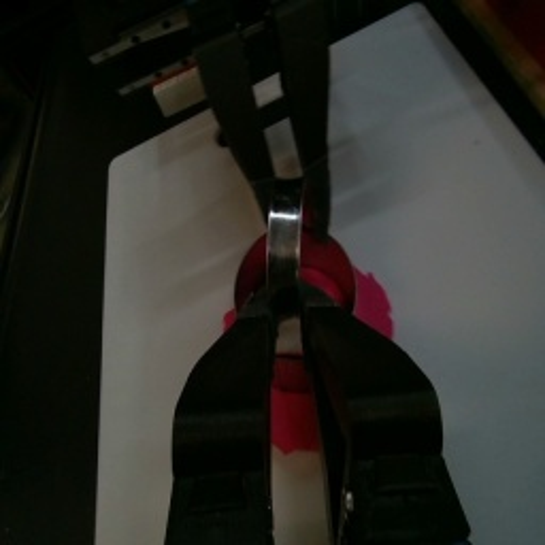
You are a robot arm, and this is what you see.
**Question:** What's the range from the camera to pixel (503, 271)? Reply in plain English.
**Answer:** About 15.4 centimetres from the camera.

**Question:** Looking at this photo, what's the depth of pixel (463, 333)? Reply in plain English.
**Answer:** I'd estimate 14.8 centimetres.

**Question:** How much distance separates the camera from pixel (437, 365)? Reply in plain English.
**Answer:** 14.6 centimetres from the camera.

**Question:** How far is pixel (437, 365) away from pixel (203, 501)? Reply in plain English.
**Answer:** It's about 11.7 centimetres.

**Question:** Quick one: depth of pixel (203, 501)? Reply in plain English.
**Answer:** Roughly 6.7 centimetres.

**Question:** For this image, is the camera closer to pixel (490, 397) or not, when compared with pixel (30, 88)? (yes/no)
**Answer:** yes

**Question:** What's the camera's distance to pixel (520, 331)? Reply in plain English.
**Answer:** It's about 14.4 centimetres away.

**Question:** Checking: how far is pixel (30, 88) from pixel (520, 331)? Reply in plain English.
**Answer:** Roughly 35.5 centimetres in a straight line.

